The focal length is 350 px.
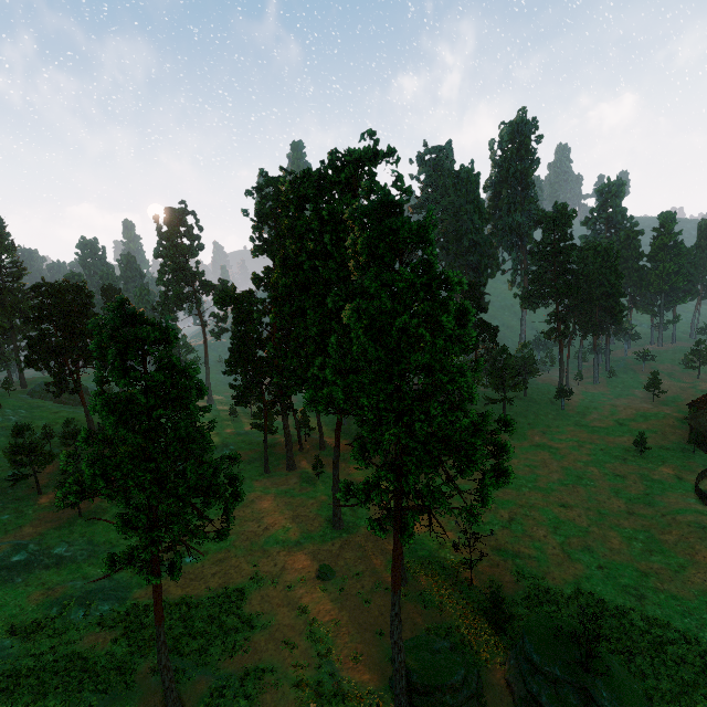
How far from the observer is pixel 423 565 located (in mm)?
33438

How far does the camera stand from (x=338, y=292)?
74.2ft

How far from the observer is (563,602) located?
2836 cm

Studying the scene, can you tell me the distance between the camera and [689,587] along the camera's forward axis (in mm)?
28922

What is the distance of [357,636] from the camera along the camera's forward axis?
26.7 metres

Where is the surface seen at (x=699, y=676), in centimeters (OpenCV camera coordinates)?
(2206, 2058, 2252)

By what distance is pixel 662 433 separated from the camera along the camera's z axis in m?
56.0

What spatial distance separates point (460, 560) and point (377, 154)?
1406 inches

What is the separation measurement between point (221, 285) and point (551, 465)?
6992 cm

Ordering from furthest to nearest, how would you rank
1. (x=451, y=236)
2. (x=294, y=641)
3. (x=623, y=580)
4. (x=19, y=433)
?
(x=451, y=236), (x=19, y=433), (x=623, y=580), (x=294, y=641)

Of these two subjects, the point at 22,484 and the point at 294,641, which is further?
the point at 22,484

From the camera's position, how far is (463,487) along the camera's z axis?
45.8 metres

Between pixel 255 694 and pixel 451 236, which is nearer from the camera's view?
pixel 255 694

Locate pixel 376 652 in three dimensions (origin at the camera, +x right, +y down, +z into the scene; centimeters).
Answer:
(164, 2166, 2562)

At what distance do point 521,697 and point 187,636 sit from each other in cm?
2293

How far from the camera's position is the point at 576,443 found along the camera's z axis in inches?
2192

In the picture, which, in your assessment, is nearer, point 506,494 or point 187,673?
point 187,673

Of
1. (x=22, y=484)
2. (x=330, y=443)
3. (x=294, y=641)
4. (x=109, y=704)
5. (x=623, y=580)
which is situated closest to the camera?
(x=109, y=704)

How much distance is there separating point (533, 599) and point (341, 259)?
3111cm

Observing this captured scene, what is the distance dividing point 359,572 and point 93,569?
77.2ft

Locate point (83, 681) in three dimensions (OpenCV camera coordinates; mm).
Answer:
(-16845, 20428, 22047)

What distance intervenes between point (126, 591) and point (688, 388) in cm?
9788

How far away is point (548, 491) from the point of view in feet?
144
